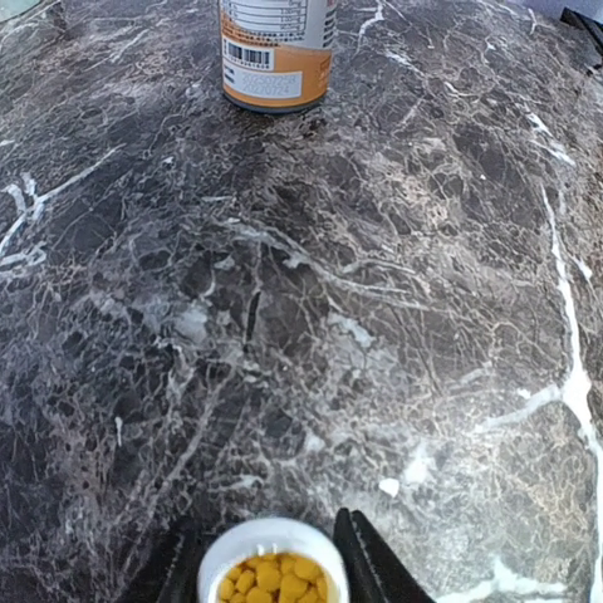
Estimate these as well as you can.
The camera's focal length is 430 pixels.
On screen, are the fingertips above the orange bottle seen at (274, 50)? No.
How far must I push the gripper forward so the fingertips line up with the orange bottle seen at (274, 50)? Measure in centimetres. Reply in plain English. Counting only the direction the gripper points, the orange bottle seen at (274, 50) is ahead of the jaw tips by 12.2 cm.
